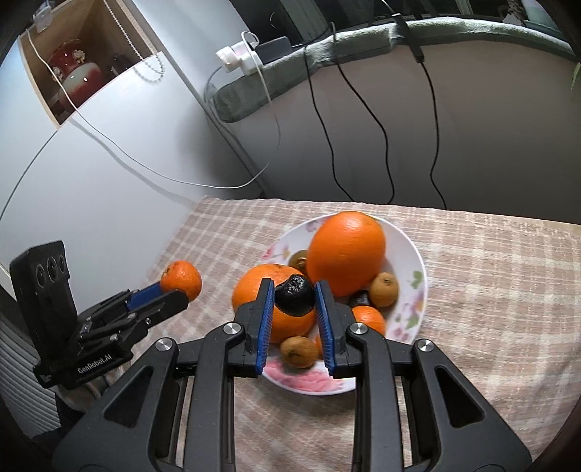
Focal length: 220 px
Verify: the surface at (252, 277) has smaller depth from the camera than the surface at (237, 363).
A: Yes
B: No
Answer: B
From the camera's point of view, is the surface at (369, 330) or the surface at (228, 213) farther away?
A: the surface at (228, 213)
B: the surface at (369, 330)
Answer: A
Which one is closer to the lens, the surface at (435, 149) or the surface at (130, 102), in this image?
A: the surface at (130, 102)
B: the surface at (435, 149)
Answer: B
the depth at the surface at (447, 172)?
A: 29 centimetres
B: 53 centimetres
Answer: A
For the log: distance between the surface at (228, 213) and the surface at (130, 102)?
A: 35 centimetres
B: 4 centimetres
C: 17 centimetres
D: 8 centimetres
Answer: A
In the actual world, the surface at (447, 172) is how far from the surface at (369, 330)?
A: 8 centimetres
B: 17 centimetres
C: 68 centimetres
D: 34 centimetres
Answer: D
Say how far the surface at (435, 149) is from the surface at (252, 277).
A: 9 centimetres
B: 59 centimetres
C: 32 centimetres
D: 17 centimetres
Answer: C
